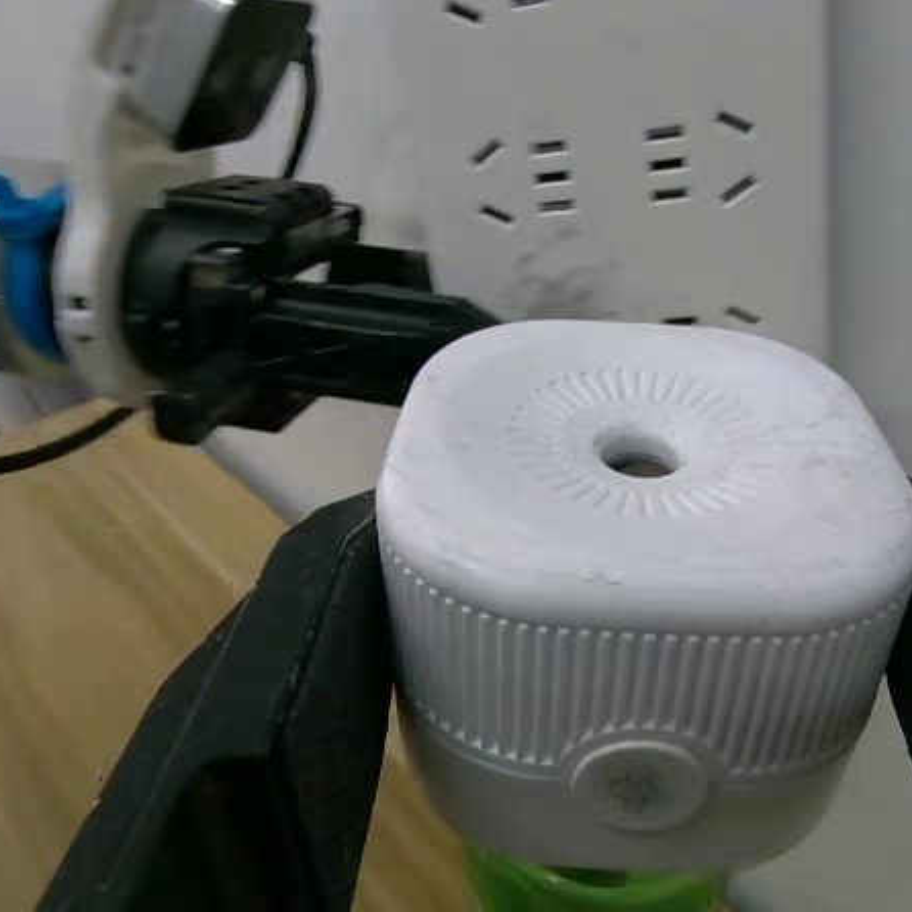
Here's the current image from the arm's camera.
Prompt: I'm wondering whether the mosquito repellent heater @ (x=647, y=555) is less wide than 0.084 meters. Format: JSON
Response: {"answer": true}

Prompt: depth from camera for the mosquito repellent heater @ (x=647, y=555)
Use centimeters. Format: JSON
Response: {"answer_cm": 7.1}

